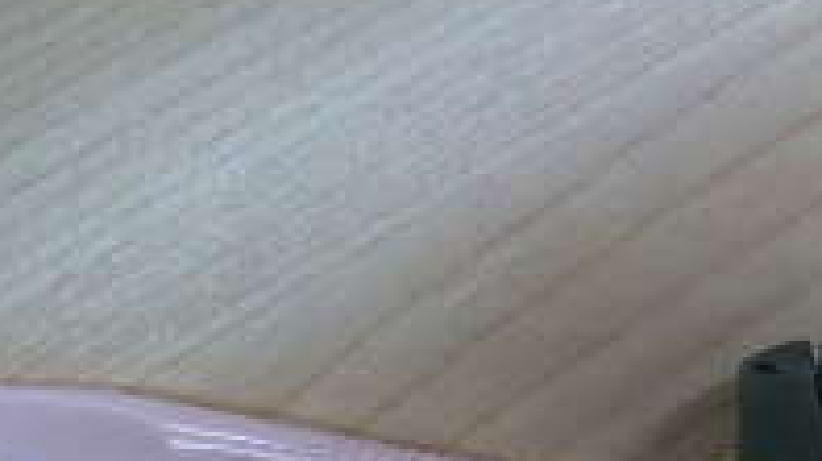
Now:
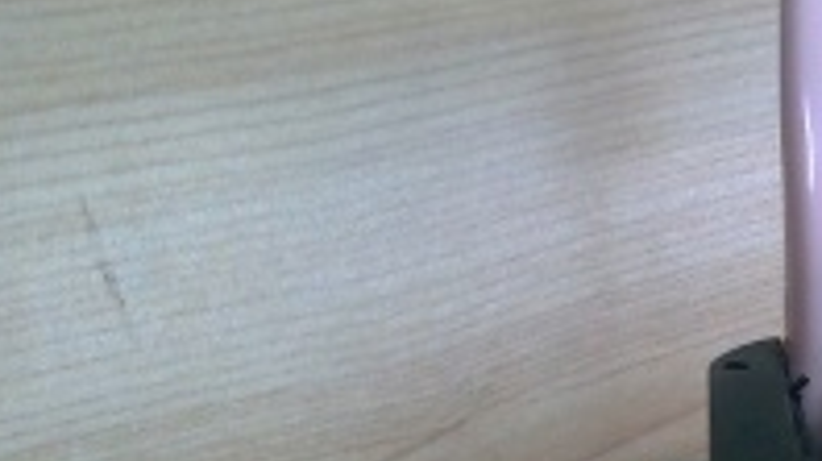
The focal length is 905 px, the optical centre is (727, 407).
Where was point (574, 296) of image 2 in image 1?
[28, 290]
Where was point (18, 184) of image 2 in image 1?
out of view
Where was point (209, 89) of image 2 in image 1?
out of view
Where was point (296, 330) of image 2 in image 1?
out of view
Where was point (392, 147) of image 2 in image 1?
out of view
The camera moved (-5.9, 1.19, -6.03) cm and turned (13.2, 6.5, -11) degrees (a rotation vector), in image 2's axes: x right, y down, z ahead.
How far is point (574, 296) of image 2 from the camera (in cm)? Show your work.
In image 1: (28, 290)
Lens distortion: too large to triangulate
Depth ~ 15.0 cm
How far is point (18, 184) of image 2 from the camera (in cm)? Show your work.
In image 1: out of view, so can't triangulate
Depth ~ 12.9 cm
